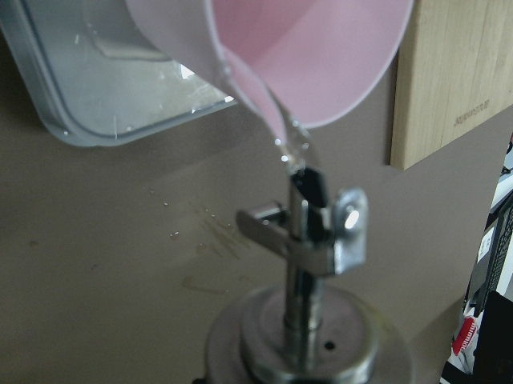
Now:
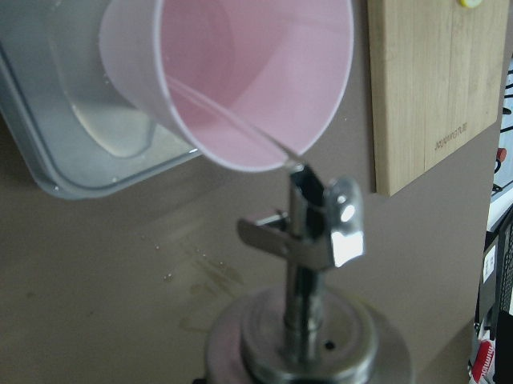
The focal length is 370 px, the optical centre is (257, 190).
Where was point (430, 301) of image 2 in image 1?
[426, 277]
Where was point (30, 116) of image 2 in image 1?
[41, 49]
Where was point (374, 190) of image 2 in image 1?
[388, 162]
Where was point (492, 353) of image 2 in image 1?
[474, 329]
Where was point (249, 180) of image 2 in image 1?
[264, 141]
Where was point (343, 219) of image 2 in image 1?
moved
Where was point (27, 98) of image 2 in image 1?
[39, 27]
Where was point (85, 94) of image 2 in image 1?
[102, 29]
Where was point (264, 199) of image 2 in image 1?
[277, 163]
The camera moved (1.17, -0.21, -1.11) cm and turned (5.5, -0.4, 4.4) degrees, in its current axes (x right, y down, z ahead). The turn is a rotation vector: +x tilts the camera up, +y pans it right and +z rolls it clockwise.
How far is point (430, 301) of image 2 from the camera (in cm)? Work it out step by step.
Match in image 1: (426, 277)
Lens distortion: small
Corrected for the turn = (426, 277) rotated by (-5.5, 0.4, -4.4) degrees = (441, 302)
Parallax in x = 441 - 430 = 11 px
Pixels from centre = 441 - 257 = 184 px
Depth = (focal length * move right - pixels from centre * move ahead) / parallax = (370 * 1.17 - 184 * (-1.11)) / 11 = (432.9 - (-204.24)) / 11 = 637.14 / 11 = 57.9 cm
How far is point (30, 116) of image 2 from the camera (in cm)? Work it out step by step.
Match in image 1: (41, 49)
Lens distortion: small
Corrected for the turn = (41, 49) rotated by (-5.5, 0.4, -4.4) degrees = (42, 105)
Parallax in x = 42 - 30 = 12 px
Pixels from centre = 42 - 257 = -215 px
Depth = (focal length * move right - pixels from centre * move ahead) / parallax = (370 * 1.17 - (-215) * (-1.11)) / 12 = (432.9 - 238.65) / 12 = 194.25 / 12 = 16.2 cm
